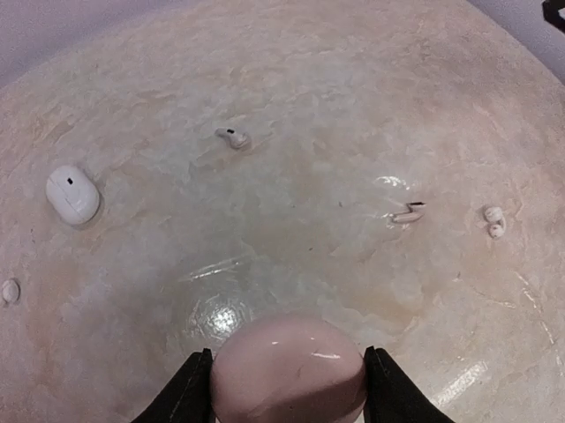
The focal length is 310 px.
depth reading for the spot at (183,119) = 0.282m.
viewer distance to the spot at (178,166) = 0.257m.
more remote of the spot at (529,55) and the spot at (281,126) = The spot at (529,55).
the spot at (362,405) vs the spot at (103,384) farther = The spot at (103,384).
the spot at (69,83) z distance from camera = 0.316m.
straight-line distance the spot at (362,405) to the spot at (183,119) = 0.278m.
3D distance between the spot at (69,83) and the spot at (178,166) = 0.236m.
